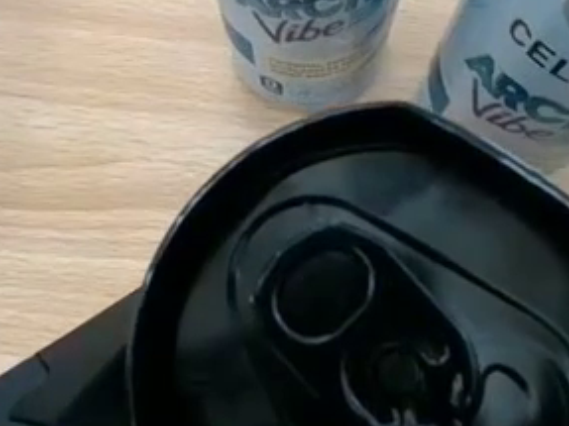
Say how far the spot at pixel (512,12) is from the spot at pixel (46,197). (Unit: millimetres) approx. 171 millimetres
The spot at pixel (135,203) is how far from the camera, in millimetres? approx. 232 millimetres
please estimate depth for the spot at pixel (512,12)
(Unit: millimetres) approx. 131 millimetres
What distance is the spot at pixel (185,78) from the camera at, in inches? approx. 9.5 inches
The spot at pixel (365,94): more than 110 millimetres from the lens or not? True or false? true
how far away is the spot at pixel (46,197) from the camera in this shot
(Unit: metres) approx. 0.233 metres
